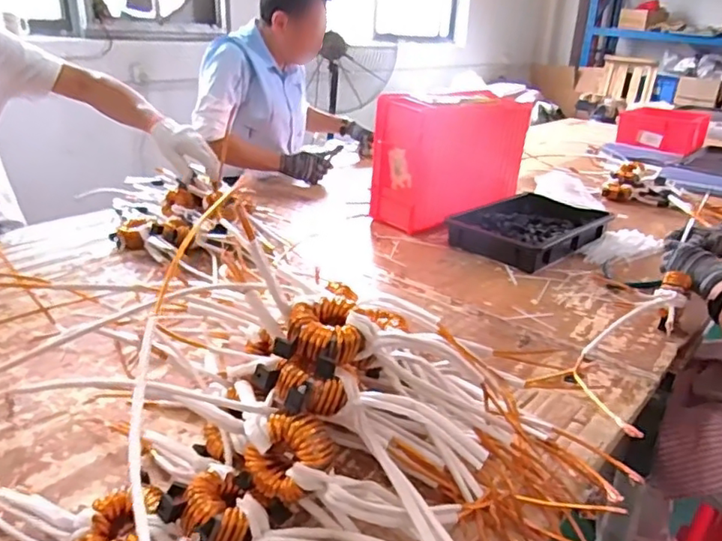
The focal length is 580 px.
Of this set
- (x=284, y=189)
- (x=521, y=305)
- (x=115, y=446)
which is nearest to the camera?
(x=115, y=446)

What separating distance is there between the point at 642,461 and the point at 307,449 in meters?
0.672

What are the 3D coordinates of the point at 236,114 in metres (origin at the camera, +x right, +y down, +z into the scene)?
(-0.327, -0.415, 1.574)

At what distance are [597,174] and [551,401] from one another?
1.155 metres

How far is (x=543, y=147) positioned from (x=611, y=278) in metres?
0.988

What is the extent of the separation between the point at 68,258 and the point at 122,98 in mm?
348

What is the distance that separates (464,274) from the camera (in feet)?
3.664

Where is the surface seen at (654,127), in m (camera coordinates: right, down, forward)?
(1.142, -0.556, 2.186)

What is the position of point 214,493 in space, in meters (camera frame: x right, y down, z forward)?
(-0.130, 0.199, 0.532)

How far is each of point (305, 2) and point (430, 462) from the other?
130.0cm

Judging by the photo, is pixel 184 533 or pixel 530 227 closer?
pixel 184 533

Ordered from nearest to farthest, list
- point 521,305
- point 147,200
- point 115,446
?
point 115,446
point 521,305
point 147,200

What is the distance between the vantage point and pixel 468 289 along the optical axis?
1046 mm

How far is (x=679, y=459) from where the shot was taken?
37.33 inches

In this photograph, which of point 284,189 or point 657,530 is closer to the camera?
point 657,530

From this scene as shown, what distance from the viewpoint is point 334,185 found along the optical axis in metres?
1.647

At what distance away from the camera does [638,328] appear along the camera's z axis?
0.938m

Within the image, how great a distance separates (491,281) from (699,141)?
5.434ft

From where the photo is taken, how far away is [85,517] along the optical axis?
0.513 metres

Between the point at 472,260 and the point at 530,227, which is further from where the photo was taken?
the point at 530,227

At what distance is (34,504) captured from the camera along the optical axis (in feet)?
1.820

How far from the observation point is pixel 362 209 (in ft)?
4.753

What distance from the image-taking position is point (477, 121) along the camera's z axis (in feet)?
4.336
